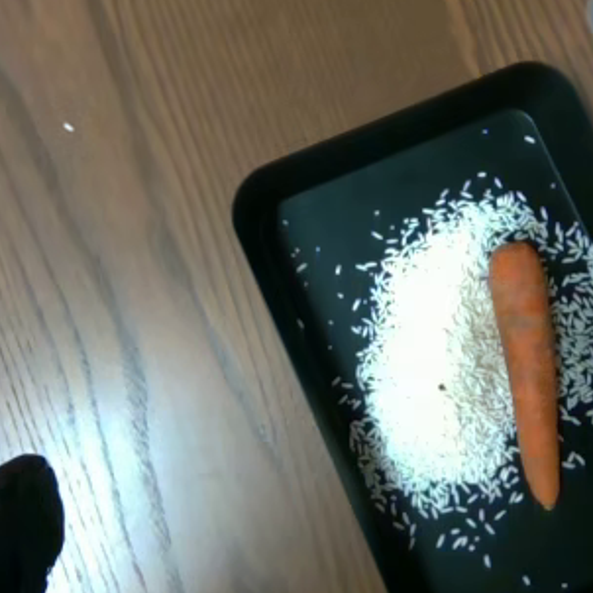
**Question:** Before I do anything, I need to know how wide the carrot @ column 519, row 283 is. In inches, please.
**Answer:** Maybe 1.0 inches.

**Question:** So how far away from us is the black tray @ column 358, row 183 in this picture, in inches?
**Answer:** Around 13.9 inches.

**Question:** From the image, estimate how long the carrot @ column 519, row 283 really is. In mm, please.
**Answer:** It comes to about 138 millimetres.

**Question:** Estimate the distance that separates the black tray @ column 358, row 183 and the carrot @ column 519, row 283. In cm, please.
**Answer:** It's about 10.2 centimetres.

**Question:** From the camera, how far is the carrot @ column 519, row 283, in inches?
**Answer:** I'd say 12.8 inches.

